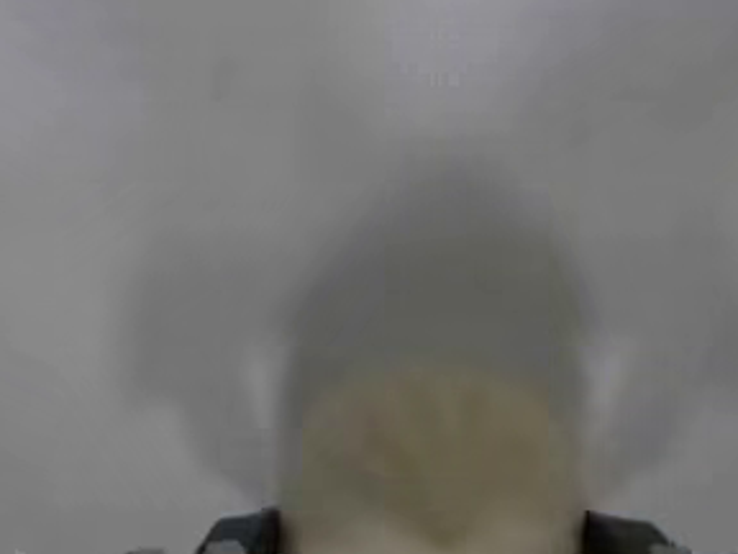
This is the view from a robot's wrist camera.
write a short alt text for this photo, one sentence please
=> a blurry close-up of a tan, rounded shape with a dark shadow above it on a plain grey surface.
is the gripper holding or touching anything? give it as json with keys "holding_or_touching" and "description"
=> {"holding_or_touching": "unclear", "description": "a blurry tan shape sits between the fingers, but contact can't be made out"}
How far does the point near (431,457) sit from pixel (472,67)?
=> 11.0 cm
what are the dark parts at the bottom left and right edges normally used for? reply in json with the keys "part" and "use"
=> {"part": "gripper fingers", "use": "grasping and holding objects"}
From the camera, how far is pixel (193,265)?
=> 23.9 cm
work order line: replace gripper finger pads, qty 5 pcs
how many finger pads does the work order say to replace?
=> 5 pcs
